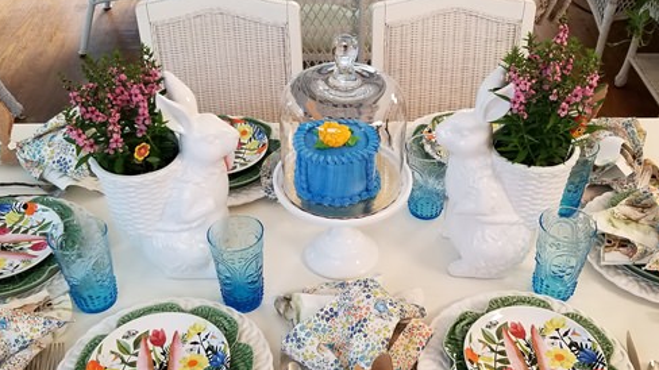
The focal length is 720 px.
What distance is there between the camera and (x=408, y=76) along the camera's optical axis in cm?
182

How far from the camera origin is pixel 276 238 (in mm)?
1340

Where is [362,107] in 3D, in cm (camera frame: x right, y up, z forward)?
(8, 18, 168)

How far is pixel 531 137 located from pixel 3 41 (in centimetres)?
325

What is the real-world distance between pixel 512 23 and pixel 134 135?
0.98 m

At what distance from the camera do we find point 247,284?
3.80 feet

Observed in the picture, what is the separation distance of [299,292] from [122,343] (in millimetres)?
285

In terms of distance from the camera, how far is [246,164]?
1462mm

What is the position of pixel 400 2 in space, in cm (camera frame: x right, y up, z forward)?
(17, 43, 172)

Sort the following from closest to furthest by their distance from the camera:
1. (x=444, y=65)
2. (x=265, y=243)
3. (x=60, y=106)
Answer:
(x=265, y=243)
(x=444, y=65)
(x=60, y=106)

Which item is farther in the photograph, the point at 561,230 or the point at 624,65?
the point at 624,65

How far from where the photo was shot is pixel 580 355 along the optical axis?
1058mm

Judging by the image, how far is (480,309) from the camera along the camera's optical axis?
116cm

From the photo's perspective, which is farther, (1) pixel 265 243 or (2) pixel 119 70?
(1) pixel 265 243

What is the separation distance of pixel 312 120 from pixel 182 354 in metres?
0.51

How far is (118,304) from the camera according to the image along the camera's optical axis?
3.95 ft

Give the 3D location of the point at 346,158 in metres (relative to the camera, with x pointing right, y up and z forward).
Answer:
(0.03, 0.04, 1.14)

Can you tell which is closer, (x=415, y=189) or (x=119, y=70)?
(x=119, y=70)

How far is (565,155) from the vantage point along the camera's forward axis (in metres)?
1.16

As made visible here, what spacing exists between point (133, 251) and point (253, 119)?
0.45m

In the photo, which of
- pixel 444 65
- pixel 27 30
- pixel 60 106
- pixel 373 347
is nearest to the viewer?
pixel 373 347

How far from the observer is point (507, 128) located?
118 cm

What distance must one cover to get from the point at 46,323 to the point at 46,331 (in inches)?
0.5
